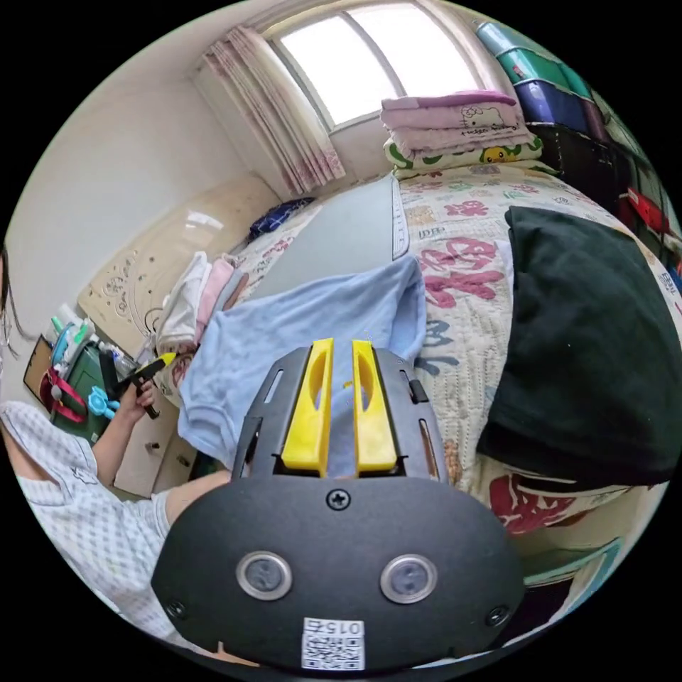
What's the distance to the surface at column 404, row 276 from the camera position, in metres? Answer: Approximately 0.324 metres.
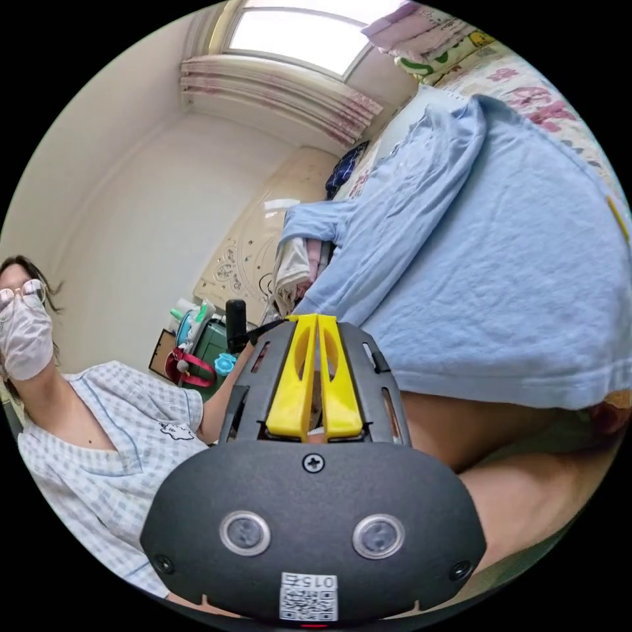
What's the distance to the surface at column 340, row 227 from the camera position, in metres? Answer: Approximately 0.619 metres.
